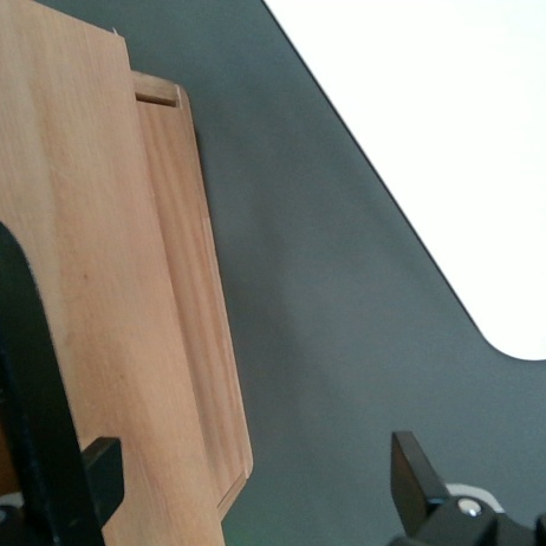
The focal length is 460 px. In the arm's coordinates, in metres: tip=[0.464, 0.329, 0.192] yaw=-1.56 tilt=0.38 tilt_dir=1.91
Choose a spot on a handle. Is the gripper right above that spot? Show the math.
Handle: at (4, 343)
Where the gripper would land: (367, 289)
Gap right in the picture ≈ -0.018 m
Gap up in the picture ≈ 0.059 m (measured in the arm's xy plane; from this camera angle, the point appears below the landing spot)
Picture right, in the arm's axes = (cos(yaw), sin(yaw)) = (cos(-1.56), sin(-1.56)) = (0.011, -1.000)
Picture up, in the arm's axes = (-sin(yaw), cos(yaw)) = (1.000, 0.011)
Move = gap right * picture right + gap up * picture up = -0.018 * (0.011, -1.000) + 0.059 * (1.000, 0.011) = (0.059, 0.019) m
Target = tip + move = (0.464, 0.329) + (0.059, 0.019) = (0.523, 0.348) m
Distance to move = sqrt(0.059^2 + 0.019^2) = 0.062 m
Lined up (within 0.02 m)? 0.062 >= 0.02, so no
